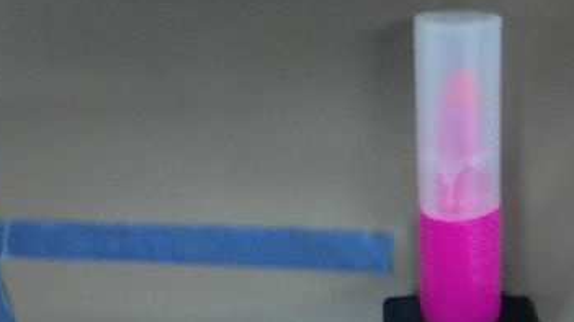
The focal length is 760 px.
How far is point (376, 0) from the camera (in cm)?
14.8
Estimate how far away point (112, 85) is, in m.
0.166
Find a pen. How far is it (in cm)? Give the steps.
Position in the image: (457, 43)
Edge pixels: (421, 236), (499, 236)
Apparent size = 499 - 421 = 78 px
Physical size ~ 1.4 cm
Distance from the camera = focal length * physical size / apparent size = 760 * 1.4 / 78 = 13.6 cm
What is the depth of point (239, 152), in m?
0.164
